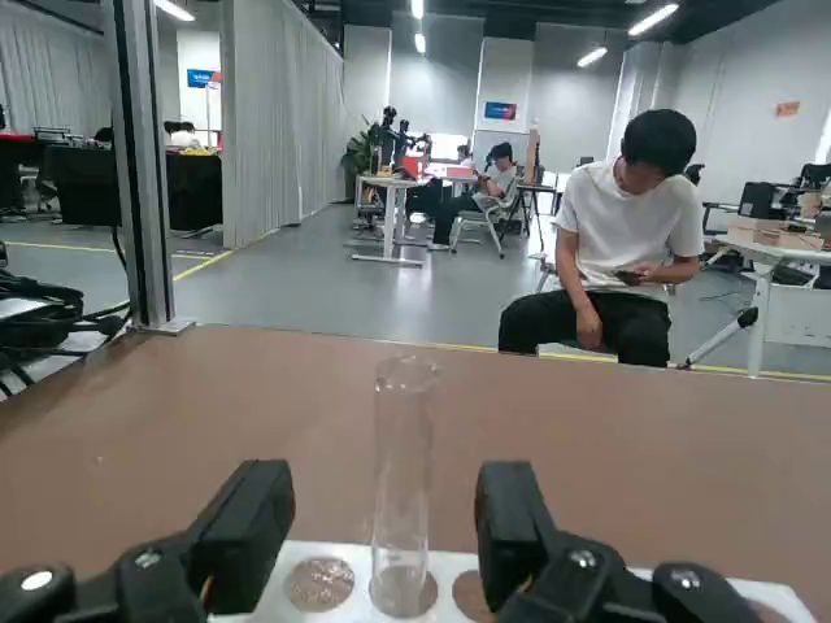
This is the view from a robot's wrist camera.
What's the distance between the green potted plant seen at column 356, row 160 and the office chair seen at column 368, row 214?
1280 mm.
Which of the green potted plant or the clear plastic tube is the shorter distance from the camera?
The clear plastic tube.
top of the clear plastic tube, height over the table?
187 mm.
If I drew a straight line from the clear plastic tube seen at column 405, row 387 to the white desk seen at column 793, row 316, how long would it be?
2659 mm.
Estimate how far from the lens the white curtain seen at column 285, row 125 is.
5349 mm.
